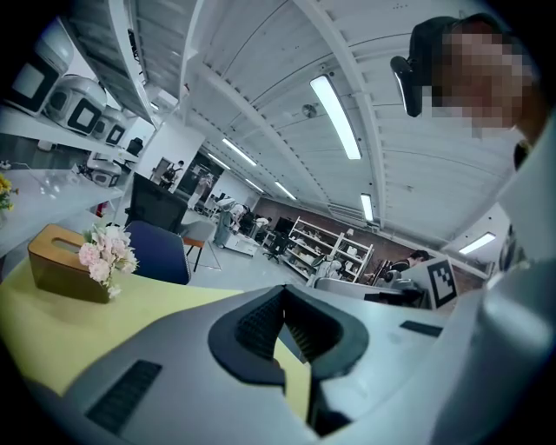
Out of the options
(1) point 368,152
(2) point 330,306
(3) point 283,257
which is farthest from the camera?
(3) point 283,257

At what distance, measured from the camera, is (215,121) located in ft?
10.111

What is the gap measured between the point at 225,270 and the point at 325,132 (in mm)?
3031

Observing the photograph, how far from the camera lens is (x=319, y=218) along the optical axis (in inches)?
182.28

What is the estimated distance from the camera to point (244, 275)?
2.430 m

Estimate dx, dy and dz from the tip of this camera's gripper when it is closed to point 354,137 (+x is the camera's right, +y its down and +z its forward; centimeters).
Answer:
(92.0, -109.8, 124.6)

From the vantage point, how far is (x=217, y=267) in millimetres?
2152

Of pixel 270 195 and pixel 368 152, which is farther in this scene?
pixel 270 195

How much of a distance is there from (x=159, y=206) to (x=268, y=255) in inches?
167.82

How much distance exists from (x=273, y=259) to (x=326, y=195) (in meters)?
2.980

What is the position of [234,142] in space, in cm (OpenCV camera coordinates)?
(-150.9, -261.6, 384.1)

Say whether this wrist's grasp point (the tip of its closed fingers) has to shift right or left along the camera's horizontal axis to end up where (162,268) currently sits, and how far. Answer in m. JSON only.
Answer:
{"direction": "left", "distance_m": 0.575}

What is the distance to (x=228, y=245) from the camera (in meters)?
3.186

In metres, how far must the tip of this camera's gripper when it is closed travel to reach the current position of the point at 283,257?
4.948

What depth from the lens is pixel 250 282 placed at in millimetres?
2336

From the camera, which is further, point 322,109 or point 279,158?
point 279,158

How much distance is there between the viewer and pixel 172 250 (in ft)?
1.864

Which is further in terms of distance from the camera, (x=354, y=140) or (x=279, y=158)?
(x=279, y=158)

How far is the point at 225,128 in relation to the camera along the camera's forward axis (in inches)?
129.58

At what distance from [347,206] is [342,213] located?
296mm

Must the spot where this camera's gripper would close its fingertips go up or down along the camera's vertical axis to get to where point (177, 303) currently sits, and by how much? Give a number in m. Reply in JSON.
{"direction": "down", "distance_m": 0.208}

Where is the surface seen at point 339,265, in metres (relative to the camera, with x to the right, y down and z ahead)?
(1.807, 1.356, 3.689)

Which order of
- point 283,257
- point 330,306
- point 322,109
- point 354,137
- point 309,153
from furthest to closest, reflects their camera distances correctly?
point 283,257 → point 309,153 → point 322,109 → point 354,137 → point 330,306

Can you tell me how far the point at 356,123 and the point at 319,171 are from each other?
179.6cm

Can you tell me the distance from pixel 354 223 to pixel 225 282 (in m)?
4.152

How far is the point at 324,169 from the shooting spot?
121.09 inches

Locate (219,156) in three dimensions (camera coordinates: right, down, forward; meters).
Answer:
(-2.328, -2.478, 4.516)
